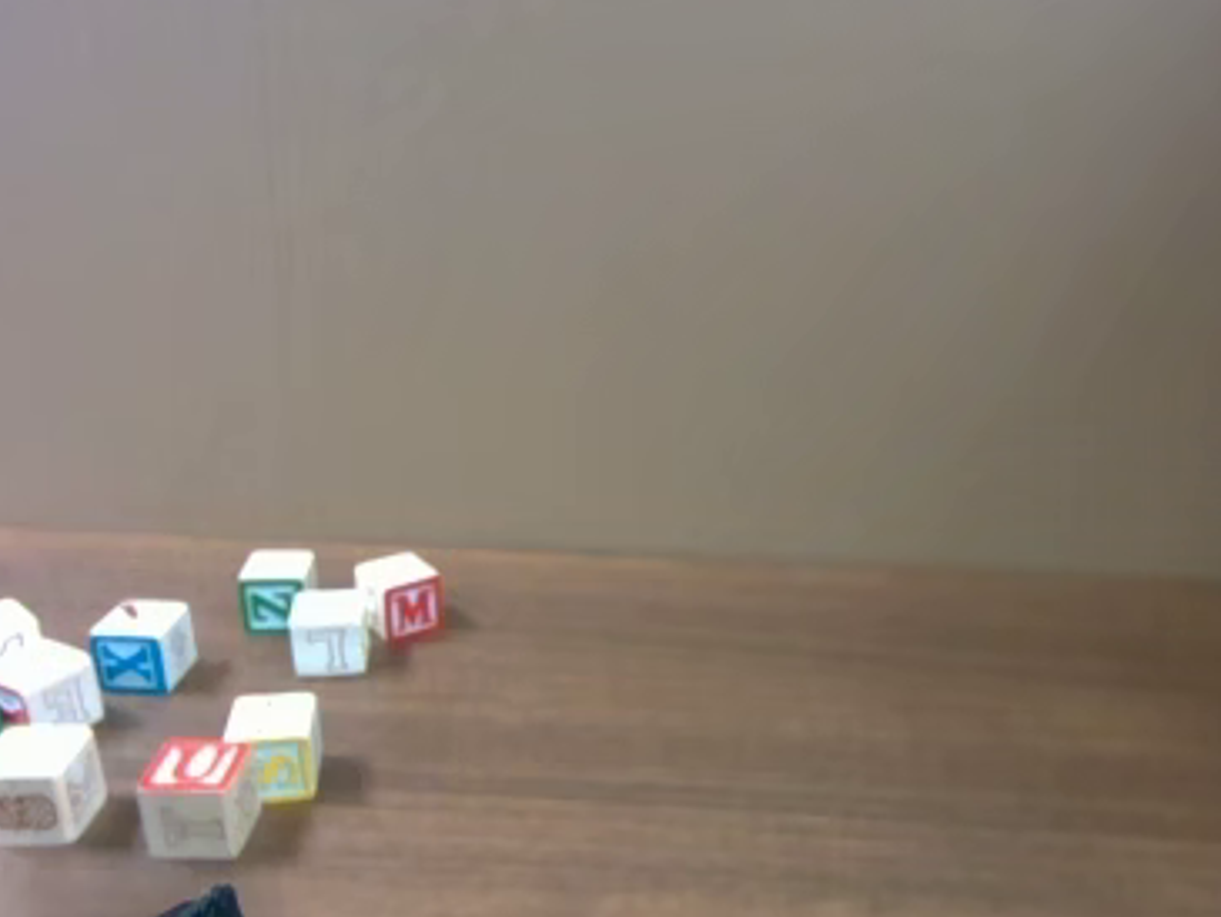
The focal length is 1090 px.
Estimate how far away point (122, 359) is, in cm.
58.2
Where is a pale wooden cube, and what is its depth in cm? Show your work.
Pixel: (38, 791)
Edge pixels: (36, 727), (36, 845)
Size in the image = 845 − 727 = 118 px
Real size ≈ 4.1 cm
Distance from the camera = focal length × real size / size in the image = 1090 × 4.1 / 118 = 37.9 cm
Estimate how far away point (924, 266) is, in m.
0.586
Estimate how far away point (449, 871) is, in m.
0.384
